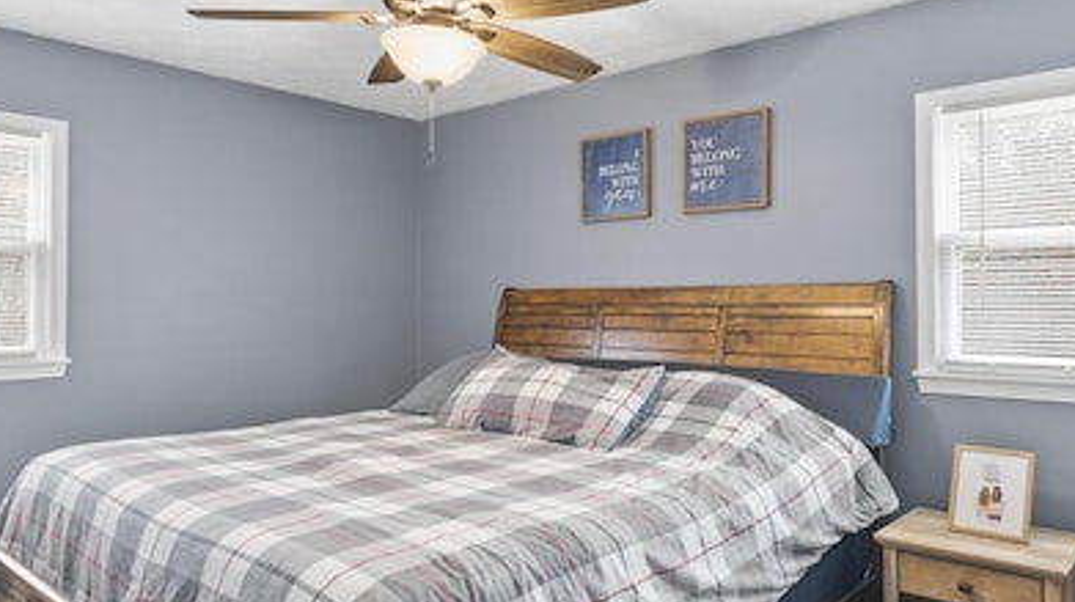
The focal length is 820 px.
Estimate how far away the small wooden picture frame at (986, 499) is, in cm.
270.5
